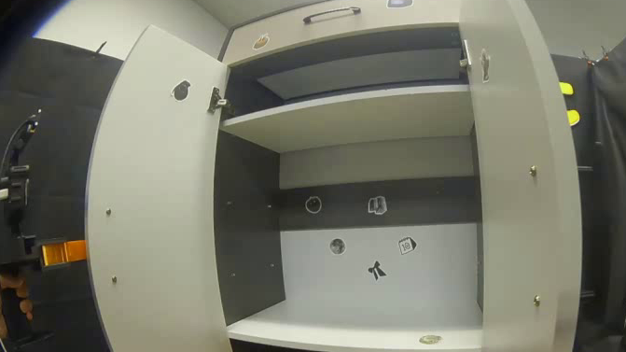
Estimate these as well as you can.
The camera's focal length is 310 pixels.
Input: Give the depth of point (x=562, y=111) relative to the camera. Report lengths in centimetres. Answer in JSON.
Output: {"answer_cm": 13.5}
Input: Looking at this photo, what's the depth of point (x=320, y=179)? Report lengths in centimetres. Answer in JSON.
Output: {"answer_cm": 76.1}
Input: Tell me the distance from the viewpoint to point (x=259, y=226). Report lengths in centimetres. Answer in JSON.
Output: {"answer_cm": 69.9}
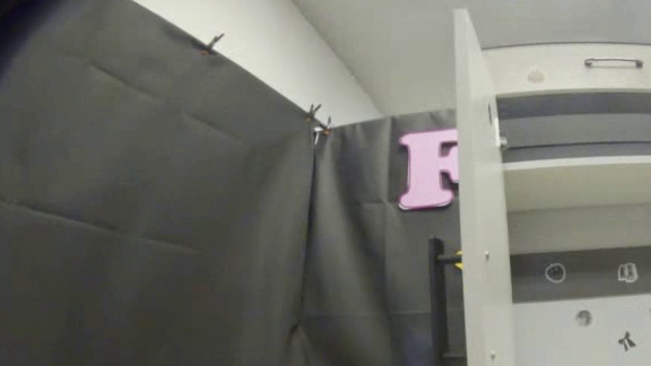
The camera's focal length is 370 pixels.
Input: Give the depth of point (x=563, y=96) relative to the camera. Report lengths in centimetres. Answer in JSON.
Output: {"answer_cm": 55.5}
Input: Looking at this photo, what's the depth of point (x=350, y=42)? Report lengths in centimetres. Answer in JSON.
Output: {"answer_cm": 255.1}
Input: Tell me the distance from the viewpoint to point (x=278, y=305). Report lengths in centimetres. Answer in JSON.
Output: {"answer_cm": 114.7}
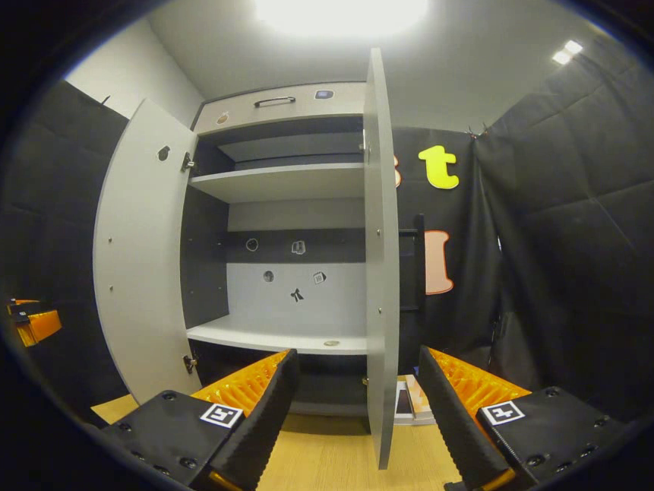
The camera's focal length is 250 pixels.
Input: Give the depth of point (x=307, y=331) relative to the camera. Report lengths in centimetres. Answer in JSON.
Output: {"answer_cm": 65.0}
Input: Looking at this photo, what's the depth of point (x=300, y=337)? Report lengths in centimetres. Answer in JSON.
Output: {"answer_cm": 58.2}
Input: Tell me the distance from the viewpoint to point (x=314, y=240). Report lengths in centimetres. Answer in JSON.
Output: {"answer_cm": 77.3}
